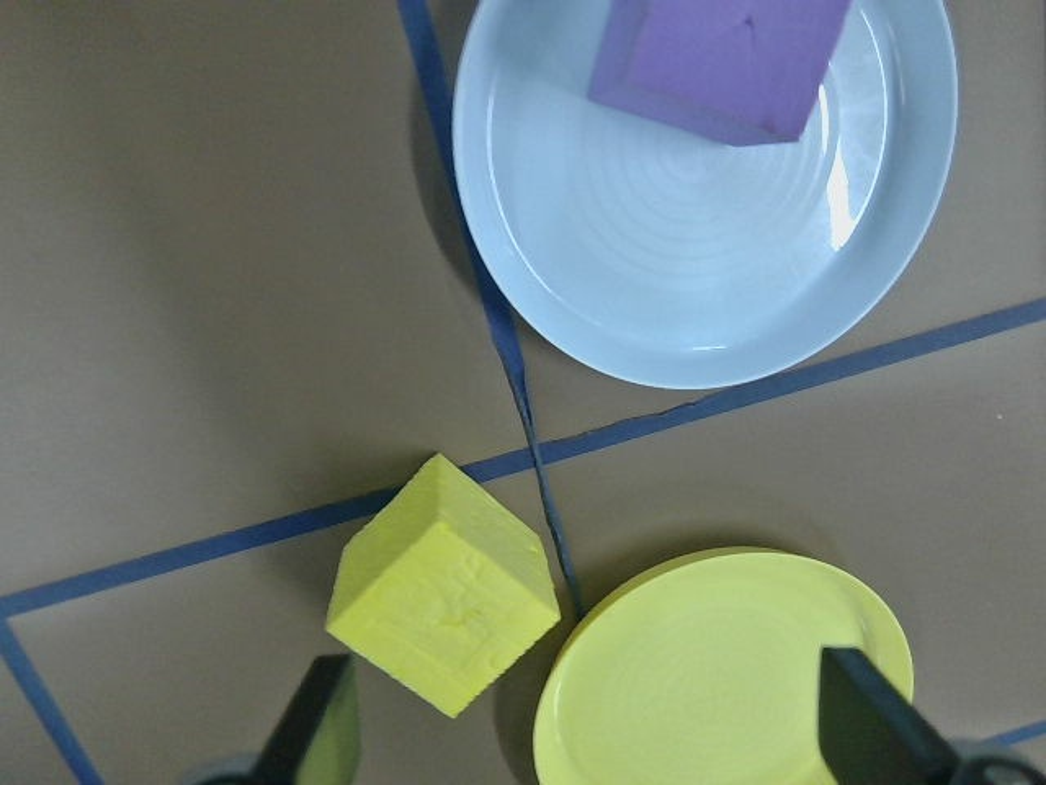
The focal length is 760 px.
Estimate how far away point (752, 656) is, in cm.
37.0
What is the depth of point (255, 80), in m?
0.271
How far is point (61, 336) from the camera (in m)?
0.292
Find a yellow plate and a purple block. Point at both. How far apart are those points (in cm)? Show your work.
Yellow plate: at (683, 682), depth ≈ 37.0 cm
Purple block: at (728, 72), depth ≈ 23.0 cm
Difference in the image plane ≈ 24.0 cm
Depth difference = 37.0 − 23.0 = 14.0 cm
Straight-line distance = √(difference in the image plane² + depth difference²) = √(24.0² + 14.0²) = 27.8 cm
